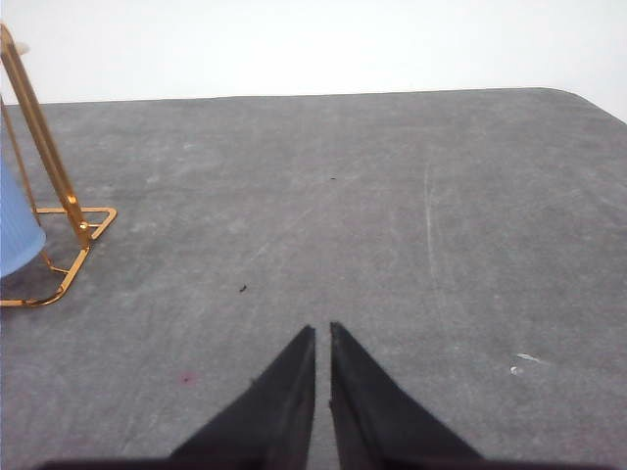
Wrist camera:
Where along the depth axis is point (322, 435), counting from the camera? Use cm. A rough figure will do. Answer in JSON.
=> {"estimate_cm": 22}
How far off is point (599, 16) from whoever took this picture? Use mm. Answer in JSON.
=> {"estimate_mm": 620}
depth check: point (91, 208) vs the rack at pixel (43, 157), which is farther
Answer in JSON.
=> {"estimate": "point (91, 208)"}
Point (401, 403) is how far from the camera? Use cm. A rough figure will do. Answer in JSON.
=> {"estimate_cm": 8}
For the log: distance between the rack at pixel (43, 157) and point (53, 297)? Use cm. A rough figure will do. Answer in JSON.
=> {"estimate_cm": 10}
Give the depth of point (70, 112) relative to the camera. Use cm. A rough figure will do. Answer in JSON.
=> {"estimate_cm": 64}
